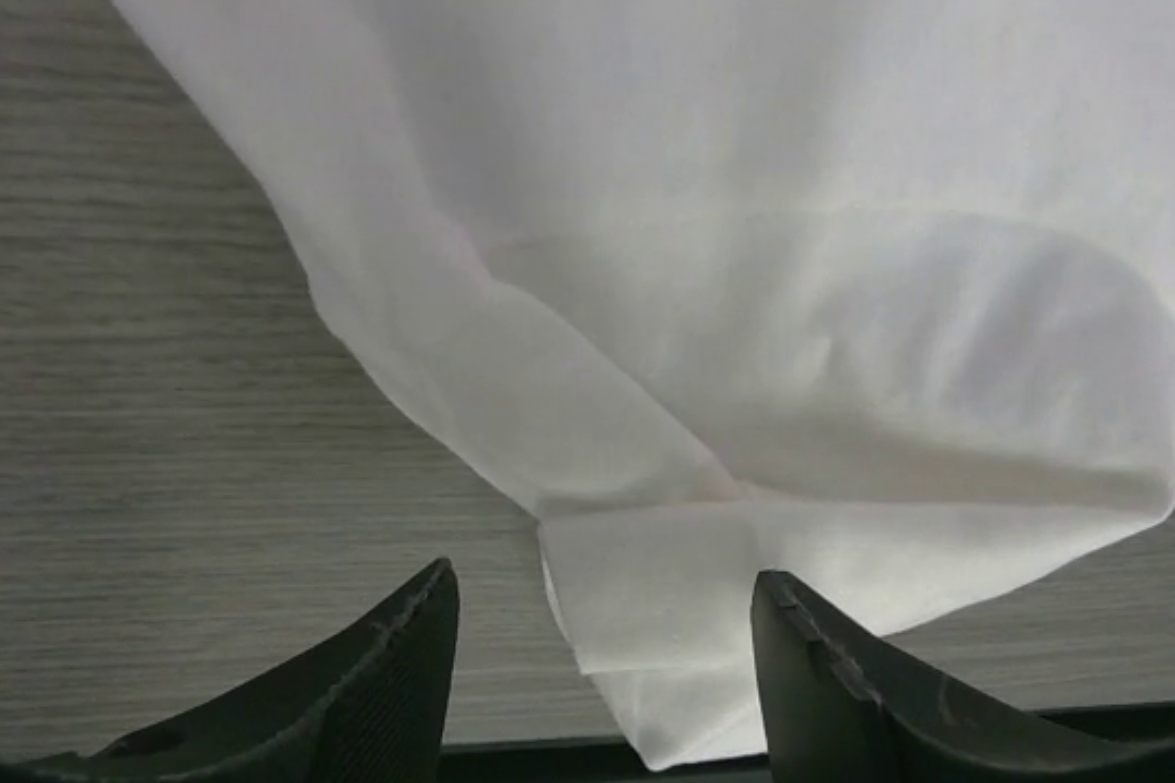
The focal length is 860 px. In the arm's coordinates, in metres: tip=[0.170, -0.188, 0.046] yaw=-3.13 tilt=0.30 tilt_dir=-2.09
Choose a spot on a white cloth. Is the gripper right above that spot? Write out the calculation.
White cloth: pixel (873, 275)
Where the gripper would land: (590, 497)
Offset right in the image ≈ 0.052 m
Offset up in the image ≈ 0.042 m
Image right, in the arm's axes = (cos(yaw), sin(yaw)) = (cos(-3.13), sin(-3.13)) = (-1.000, -0.012)
Image up, in the arm's axes = (-sin(yaw), cos(yaw)) = (0.012, -1.000)
Move = offset right · image right + offset up · image up = 0.052 · (-1.000, -0.012) + 0.042 · (0.012, -1.000) = (-0.051, -0.043) m
New position = tip + move = (0.170, -0.188) + (-0.051, -0.043) = (0.119, -0.231) m
Length of the move = √((-0.051)² + (-0.043)²) = 0.067 m
Lined up (within 0.02 m)? 0.067 ≥ 0.02, so no
